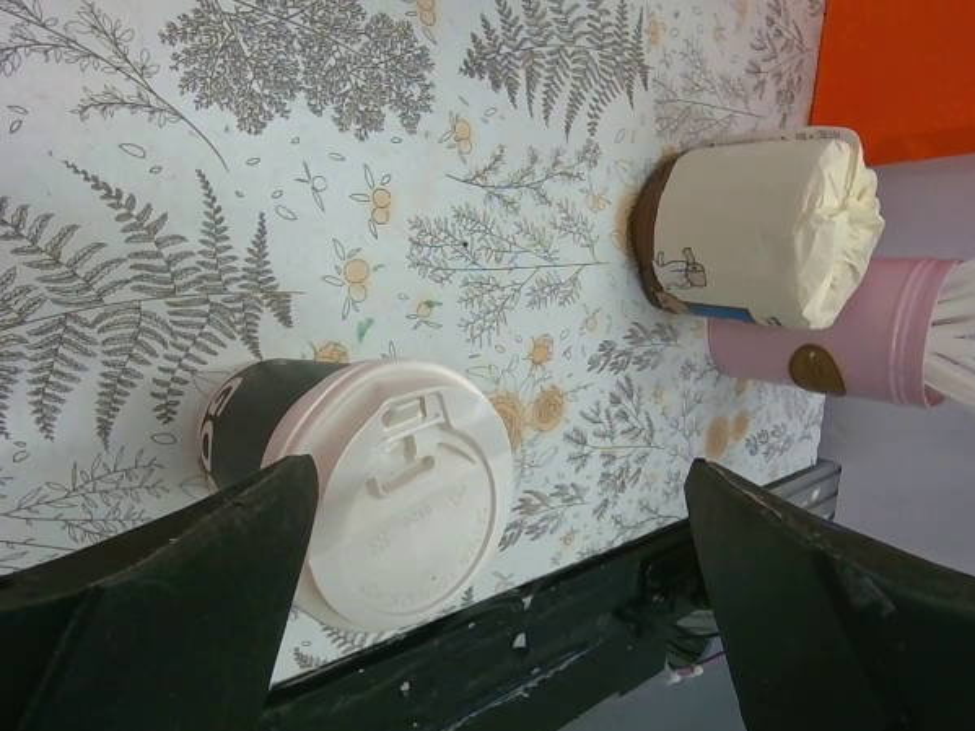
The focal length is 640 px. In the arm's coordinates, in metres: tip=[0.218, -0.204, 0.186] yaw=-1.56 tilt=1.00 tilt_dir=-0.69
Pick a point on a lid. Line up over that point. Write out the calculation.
Lid: at (407, 440)
Going straight down, the gripper lands at: (386, 438)
Offset right in the picture ≈ 0.009 m
Offset up in the picture ≈ -0.002 m
Picture right, in the arm's axes = (cos(yaw), sin(yaw)) = (cos(-1.56), sin(-1.56)) = (0.011, -1.000)
Picture up, in the arm's axes = (-sin(yaw), cos(yaw)) = (1.000, 0.011)
Move = offset right * picture right + offset up * picture up = 0.009 * (0.011, -1.000) + (-0.002) * (1.000, 0.011) = (-0.002, -0.009) m
Goal = tip + move = (0.218, -0.204) + (-0.002, -0.009) = (0.216, -0.213) m
Length of the move = sqrt((-0.002)^2 + (-0.009)^2) = 0.009 m
Lined up to begin with (within 0.02 m)? 0.009 < 0.02, so yes
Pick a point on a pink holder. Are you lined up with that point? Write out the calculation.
Pink holder: at (870, 357)
Going straight down, the gripper lands at: (386, 438)
Offset right in the picture ≈ 0.376 m
Offset up in the picture ≈ -0.006 m, ignoring height (the point only appears above the landing spot because of the viewpoint)
Picture right, in the arm's axes = (cos(yaw), sin(yaw)) = (cos(-1.56), sin(-1.56)) = (0.011, -1.000)
Picture up, in the arm's axes = (-sin(yaw), cos(yaw)) = (1.000, 0.011)
Move = offset right * picture right + offset up * picture up = 0.376 * (0.011, -1.000) + (-0.006) * (1.000, 0.011) = (-0.002, -0.376) m
Goal = tip + move = (0.218, -0.204) + (-0.002, -0.376) = (0.216, -0.580) m
Length of the move = sqrt((-0.002)^2 + (-0.376)^2) = 0.376 m
Lined up (within 0.02 m)? 0.376 >= 0.02, so no
